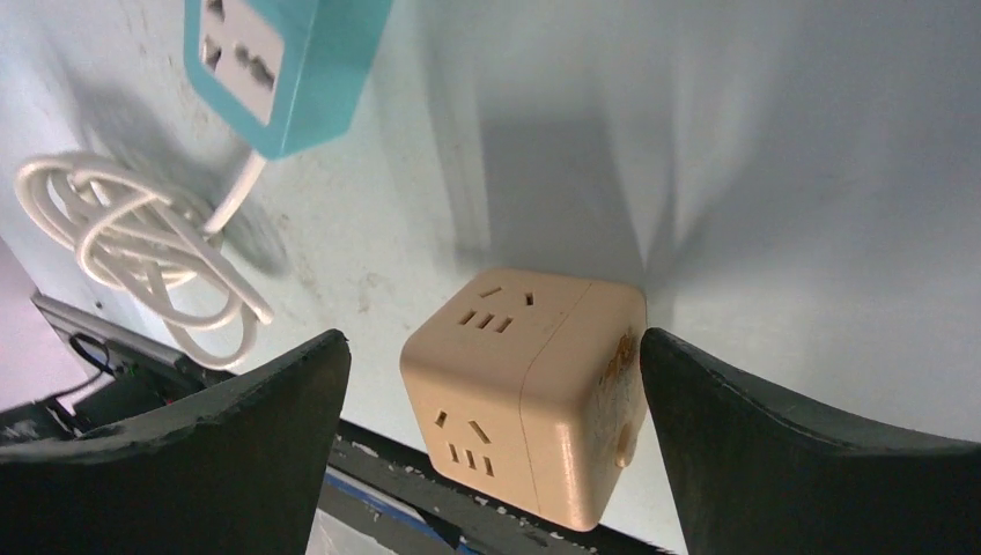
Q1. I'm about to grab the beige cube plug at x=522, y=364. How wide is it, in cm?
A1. 7.8 cm

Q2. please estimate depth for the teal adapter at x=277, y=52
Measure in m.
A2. 0.143 m

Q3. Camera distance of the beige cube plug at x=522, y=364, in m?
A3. 0.129 m

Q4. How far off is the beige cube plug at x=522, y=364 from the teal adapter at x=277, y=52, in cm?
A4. 11.3 cm

